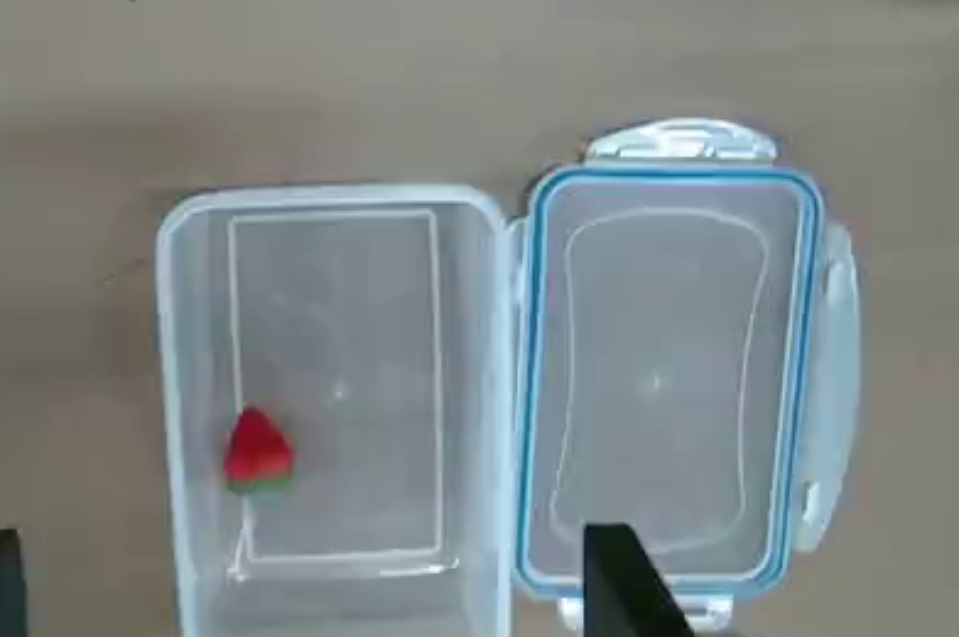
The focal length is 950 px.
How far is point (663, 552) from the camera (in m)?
0.438
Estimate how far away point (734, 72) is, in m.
0.403
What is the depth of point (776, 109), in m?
0.407
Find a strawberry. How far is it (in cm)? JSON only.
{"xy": [261, 452], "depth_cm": 41.2}
